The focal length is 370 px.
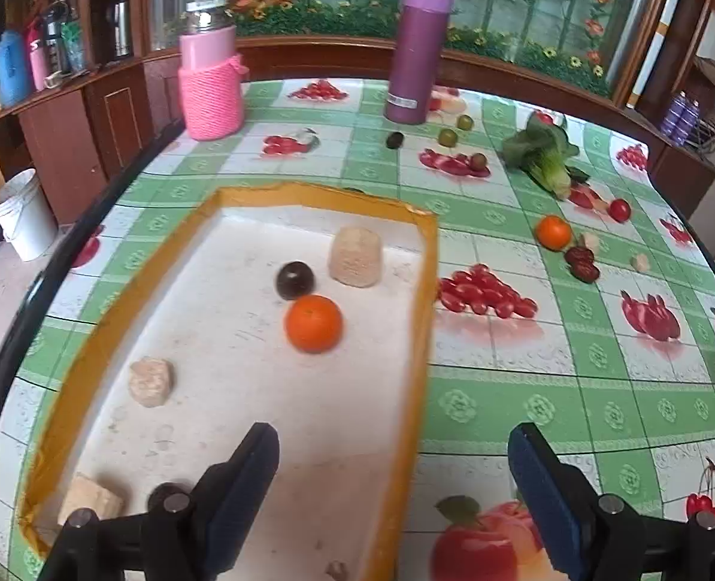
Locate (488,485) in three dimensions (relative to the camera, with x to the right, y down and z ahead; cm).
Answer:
(7.2, 10.9, 17.6)

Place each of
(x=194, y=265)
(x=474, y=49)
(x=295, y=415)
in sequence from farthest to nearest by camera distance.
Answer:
(x=474, y=49), (x=194, y=265), (x=295, y=415)

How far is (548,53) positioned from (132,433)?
152.6 centimetres

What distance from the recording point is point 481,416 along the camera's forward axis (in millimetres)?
206

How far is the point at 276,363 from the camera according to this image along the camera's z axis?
0.725 ft

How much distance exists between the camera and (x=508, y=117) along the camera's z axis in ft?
1.72

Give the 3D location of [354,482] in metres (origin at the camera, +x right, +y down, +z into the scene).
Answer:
(-0.003, 0.100, 0.174)

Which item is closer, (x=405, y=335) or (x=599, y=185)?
(x=405, y=335)

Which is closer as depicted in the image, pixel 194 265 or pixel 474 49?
pixel 194 265

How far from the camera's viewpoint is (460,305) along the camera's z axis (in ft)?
0.87

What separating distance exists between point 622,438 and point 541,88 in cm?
127.1

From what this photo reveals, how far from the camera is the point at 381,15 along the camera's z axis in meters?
1.00

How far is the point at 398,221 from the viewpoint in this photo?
0.901 feet

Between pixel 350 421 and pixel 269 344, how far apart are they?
0.07m

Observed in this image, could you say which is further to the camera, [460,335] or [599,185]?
[599,185]

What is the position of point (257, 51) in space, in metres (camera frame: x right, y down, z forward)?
(-0.353, -0.812, 1.024)

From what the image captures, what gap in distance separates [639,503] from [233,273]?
338 mm

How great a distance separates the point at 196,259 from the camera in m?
0.28

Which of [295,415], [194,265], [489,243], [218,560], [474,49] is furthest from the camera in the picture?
[474,49]

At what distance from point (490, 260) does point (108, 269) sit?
33.2 centimetres

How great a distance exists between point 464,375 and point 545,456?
0.15 m

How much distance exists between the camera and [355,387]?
0.21 metres

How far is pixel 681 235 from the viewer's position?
0.40m
